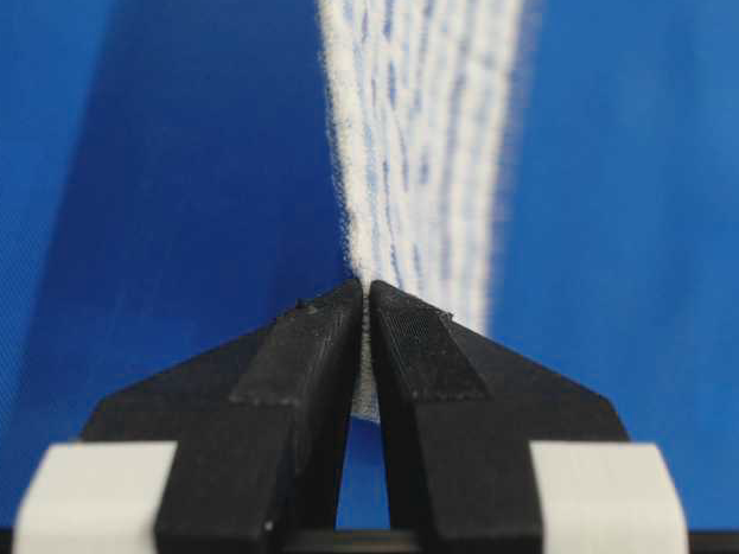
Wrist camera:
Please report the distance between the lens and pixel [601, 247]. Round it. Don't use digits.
thirty-one centimetres
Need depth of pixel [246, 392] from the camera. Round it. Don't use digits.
ten centimetres
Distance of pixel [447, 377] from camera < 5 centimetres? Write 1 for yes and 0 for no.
0
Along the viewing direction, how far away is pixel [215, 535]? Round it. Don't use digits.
seven centimetres
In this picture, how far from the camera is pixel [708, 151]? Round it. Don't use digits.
thirty-two centimetres
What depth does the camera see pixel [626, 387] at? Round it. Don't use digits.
twenty-nine centimetres
